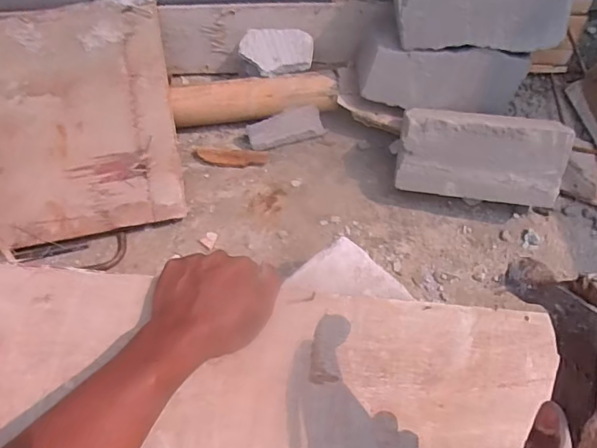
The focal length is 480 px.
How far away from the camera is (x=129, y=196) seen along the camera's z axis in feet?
2.046

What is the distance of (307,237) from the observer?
66.1 centimetres

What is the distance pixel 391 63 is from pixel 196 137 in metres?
0.298

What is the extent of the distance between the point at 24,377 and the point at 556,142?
63.2 centimetres

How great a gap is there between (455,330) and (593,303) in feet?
0.751

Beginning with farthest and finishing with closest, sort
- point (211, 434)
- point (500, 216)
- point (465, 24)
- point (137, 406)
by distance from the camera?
point (500, 216), point (465, 24), point (211, 434), point (137, 406)

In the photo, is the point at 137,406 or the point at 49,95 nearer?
the point at 137,406

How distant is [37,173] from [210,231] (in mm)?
242

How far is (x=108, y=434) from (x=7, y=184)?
44.0 cm

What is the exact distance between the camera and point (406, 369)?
473 mm

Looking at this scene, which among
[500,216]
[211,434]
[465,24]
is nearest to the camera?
[211,434]

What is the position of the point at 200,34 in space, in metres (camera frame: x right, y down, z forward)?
(-0.145, -0.282, 0.705)

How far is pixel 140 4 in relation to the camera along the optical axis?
25.90 inches

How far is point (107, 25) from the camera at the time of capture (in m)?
0.641

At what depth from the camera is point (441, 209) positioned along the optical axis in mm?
674

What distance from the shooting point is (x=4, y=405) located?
0.432 m

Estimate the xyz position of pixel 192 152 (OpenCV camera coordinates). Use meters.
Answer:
(-0.157, -0.105, 0.698)

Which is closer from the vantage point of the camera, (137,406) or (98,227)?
(137,406)

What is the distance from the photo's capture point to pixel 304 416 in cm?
45.2

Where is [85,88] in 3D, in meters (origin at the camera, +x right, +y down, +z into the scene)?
(-0.290, -0.185, 0.640)

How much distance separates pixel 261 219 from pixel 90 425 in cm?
38.2

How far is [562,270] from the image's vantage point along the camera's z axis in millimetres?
643

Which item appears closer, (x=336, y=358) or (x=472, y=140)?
(x=336, y=358)
